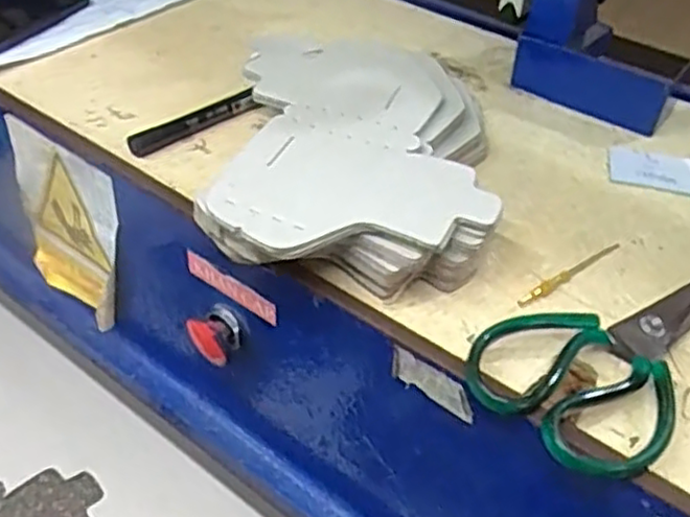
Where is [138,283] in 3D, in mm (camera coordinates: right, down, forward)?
(-163, 20, 574)

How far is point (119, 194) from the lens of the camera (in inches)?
20.39

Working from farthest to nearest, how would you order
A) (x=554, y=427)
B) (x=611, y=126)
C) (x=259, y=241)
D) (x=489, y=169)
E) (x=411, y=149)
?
1. (x=611, y=126)
2. (x=489, y=169)
3. (x=411, y=149)
4. (x=259, y=241)
5. (x=554, y=427)

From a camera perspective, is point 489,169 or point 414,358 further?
point 489,169

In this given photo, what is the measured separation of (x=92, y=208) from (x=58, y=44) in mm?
211

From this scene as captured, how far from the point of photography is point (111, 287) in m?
0.585

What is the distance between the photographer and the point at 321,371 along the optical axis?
1.557 ft

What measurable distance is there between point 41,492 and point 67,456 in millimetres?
38

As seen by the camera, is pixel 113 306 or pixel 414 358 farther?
pixel 113 306

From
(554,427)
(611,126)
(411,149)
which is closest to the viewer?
(554,427)

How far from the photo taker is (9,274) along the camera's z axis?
0.685 metres

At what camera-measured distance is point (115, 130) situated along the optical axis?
0.569 metres

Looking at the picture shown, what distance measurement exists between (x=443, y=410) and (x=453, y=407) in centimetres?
1.1

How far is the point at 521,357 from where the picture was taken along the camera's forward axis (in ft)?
1.373

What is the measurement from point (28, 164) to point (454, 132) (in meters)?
0.336

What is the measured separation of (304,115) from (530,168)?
18.6 cm

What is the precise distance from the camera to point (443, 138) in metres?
0.536

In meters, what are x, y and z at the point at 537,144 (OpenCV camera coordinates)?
(0.157, -0.092, 0.592)

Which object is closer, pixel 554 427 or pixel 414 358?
pixel 554 427

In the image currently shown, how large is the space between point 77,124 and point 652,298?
0.431 meters

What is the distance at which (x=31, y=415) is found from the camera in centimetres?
71.5

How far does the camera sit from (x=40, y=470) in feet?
2.233

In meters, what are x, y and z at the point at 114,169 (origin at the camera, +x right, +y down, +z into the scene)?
(-0.159, -0.061, 0.503)
